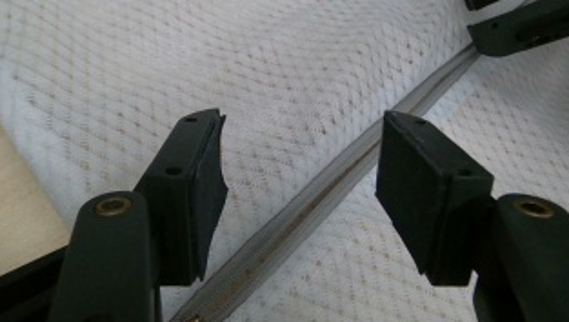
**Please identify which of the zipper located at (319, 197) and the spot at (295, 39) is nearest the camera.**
The zipper located at (319, 197) is closer.

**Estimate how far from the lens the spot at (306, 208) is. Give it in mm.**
Looks like 157 mm.

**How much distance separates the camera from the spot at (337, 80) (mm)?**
It's roughly 184 mm from the lens.

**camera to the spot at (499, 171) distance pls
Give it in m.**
Looks like 0.191 m.

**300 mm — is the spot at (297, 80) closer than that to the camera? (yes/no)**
yes

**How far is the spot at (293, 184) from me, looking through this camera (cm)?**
About 15.9 cm from the camera.

